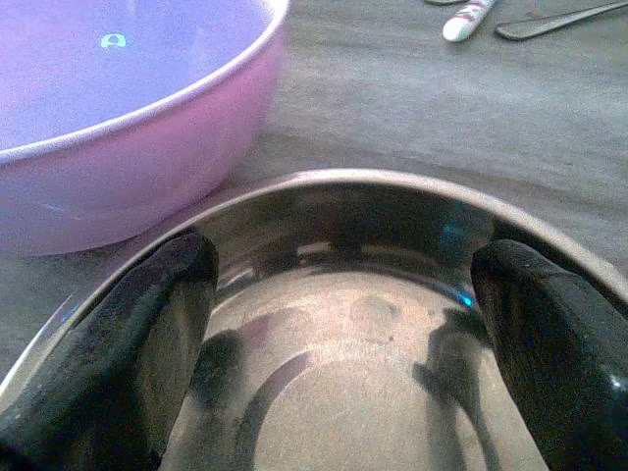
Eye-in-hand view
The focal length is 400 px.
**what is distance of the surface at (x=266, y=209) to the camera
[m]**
0.112

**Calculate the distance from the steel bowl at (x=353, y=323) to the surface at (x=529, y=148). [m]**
0.107

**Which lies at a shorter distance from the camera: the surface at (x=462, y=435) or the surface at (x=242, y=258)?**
surface at (x=462, y=435)

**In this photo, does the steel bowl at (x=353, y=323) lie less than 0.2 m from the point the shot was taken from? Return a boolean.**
true

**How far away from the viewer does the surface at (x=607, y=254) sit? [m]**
0.124

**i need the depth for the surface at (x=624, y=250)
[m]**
0.124

